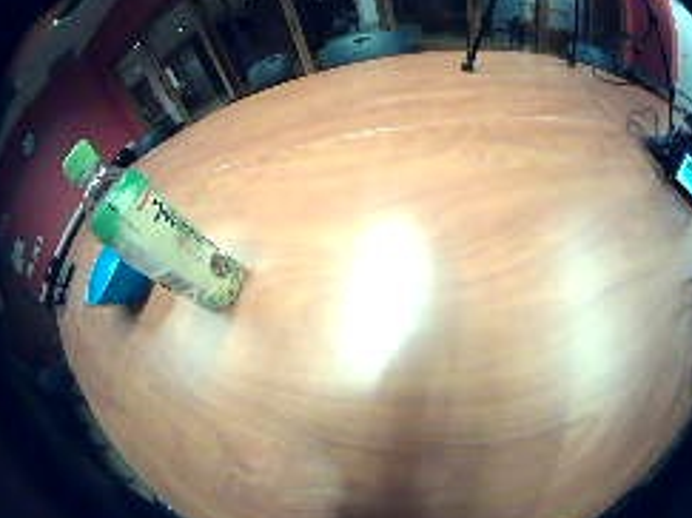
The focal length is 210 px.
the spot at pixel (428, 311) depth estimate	0.157 meters
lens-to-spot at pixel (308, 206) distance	0.261 meters
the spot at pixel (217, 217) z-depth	0.315 meters
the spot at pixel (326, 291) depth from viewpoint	0.197 meters
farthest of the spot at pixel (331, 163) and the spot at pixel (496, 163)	the spot at pixel (331, 163)
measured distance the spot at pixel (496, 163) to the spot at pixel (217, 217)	0.409 meters
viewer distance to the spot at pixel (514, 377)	0.112 meters
